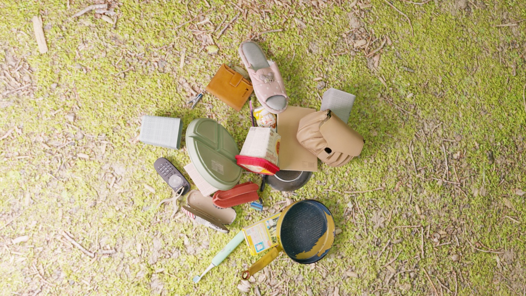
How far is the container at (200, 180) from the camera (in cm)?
113.4
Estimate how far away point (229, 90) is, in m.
1.196
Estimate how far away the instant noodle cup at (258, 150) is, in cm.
114.2
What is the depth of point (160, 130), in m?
1.088
